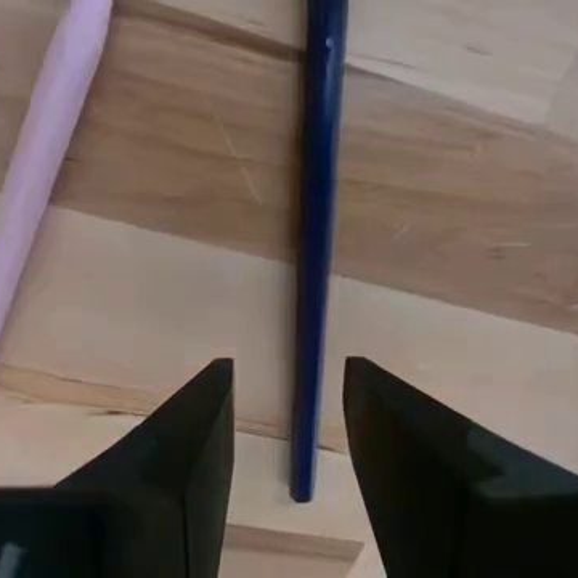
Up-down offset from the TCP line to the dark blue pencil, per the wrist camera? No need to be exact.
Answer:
0.06 m up
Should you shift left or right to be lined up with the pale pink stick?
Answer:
left
